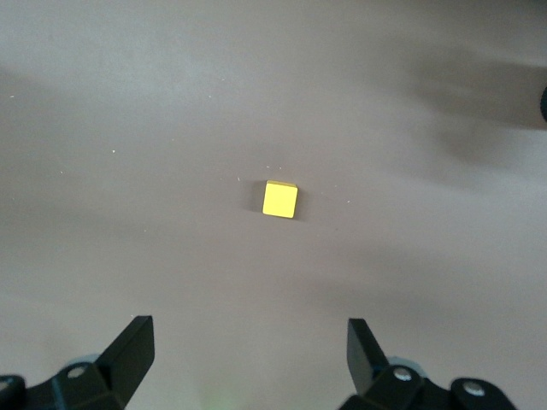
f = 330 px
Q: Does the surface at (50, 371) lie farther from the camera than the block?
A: yes
